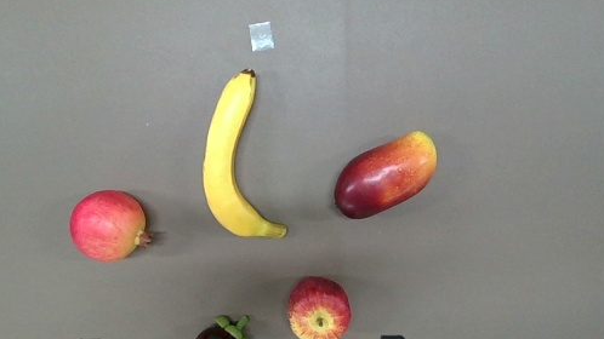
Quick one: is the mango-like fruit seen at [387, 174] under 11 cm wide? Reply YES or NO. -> YES
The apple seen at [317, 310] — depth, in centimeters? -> Looks like 49.9 cm.
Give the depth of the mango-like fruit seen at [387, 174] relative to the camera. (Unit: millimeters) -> The camera is 477 mm from the mango-like fruit seen at [387, 174].
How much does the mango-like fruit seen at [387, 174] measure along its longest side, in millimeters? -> 114 mm, roughly.
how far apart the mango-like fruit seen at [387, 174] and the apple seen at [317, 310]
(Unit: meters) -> The distance is about 0.162 m.
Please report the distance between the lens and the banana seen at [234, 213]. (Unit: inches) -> Maybe 20.2 in.
